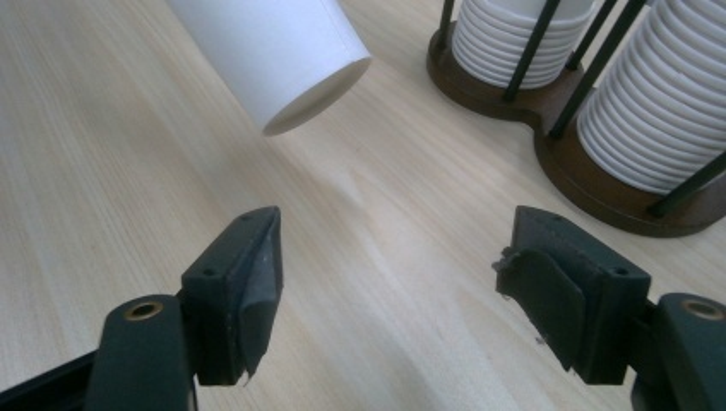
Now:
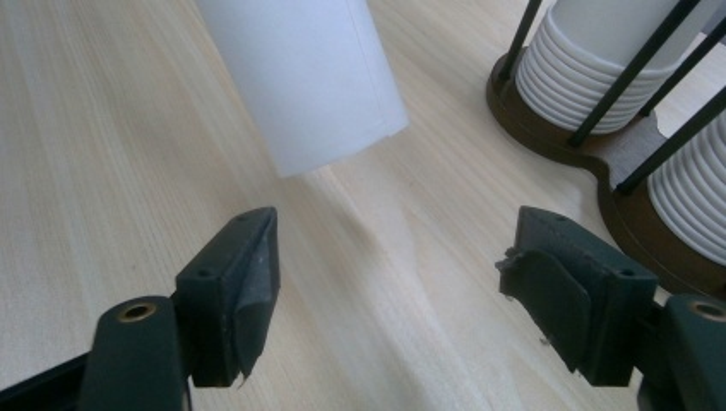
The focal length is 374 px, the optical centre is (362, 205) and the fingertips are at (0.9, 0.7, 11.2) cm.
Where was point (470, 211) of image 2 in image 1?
[415, 169]
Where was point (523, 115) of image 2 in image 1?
[460, 79]
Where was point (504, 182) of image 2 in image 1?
[446, 140]
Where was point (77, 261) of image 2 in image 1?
[36, 246]
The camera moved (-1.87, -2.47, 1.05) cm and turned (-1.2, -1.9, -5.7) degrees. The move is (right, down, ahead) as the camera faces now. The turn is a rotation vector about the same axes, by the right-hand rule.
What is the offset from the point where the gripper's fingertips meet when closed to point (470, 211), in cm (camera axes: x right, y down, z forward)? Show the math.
Match in image 1: (415, 169)
Lens distortion: small
Corrected for the turn = (415, 169) rotated by (1.2, 1.9, 5.7) degrees = (432, 167)
Shift in y = 167 - 211 = -44 px
Pixels from centre = 167 - 205 = -38 px
Depth = (focal length * move down - pixels from centre * move ahead) / shift = (374 * (-2.47) - (-38) * 1.05) / (-44) = (-923.78 - (-39.9)) / (-44) = -883.88 / (-44) = 20.1 cm
Right of the camera = (x - centre x) * depth / focal length = (470 - 362) * 20.1 / 374 = 5.8 cm
Down from the camera = (y - centre y) * depth / focal length = (211 - 205) * 20.1 / 374 = 0.3 cm
Offset = (right, down, depth) - fingertips = (5.8, 0.3, 20.1) - (0.9, 0.7, 11.2) = (4.9, -0.4, 8.9) cm
Between the fingers? no
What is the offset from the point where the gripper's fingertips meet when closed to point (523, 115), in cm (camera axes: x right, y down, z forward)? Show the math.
Match in image 1: (460, 79)
Lens distortion: small
Corrected for the turn = (460, 79) rotated by (1.2, 1.9, 5.7) degrees = (487, 80)
Shift in x = 487 - 523 = -36 px
Pixels from centre = 487 - 362 = 125 px
Depth = (focal length * move right - pixels from centre * move ahead) / shift = (374 * (-1.87) - 125 * 1.05) / (-36) = (-699.38 - 131.25) / (-36) = -830.63 / (-36) = 23.1 cm
Right of the camera = (x - centre x) * depth / focal length = (523 - 362) * 23.1 / 374 = 9.9 cm
Down from the camera = (y - centre y) * depth / focal length = (115 - 205) * 23.1 / 374 = -5.6 cm
Offset = (right, down, depth) - fingertips = (9.9, -5.6, 23.1) - (0.9, 0.7, 11.2) = (9.0, -6.3, 11.9) cm
Between the fingers? no
